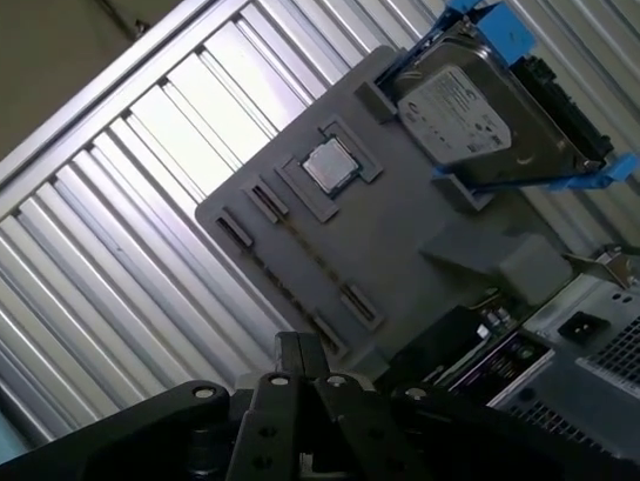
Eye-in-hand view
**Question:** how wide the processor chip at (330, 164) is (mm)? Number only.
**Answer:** 32

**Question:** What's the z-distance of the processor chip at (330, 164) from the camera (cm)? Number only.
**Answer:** 35.6

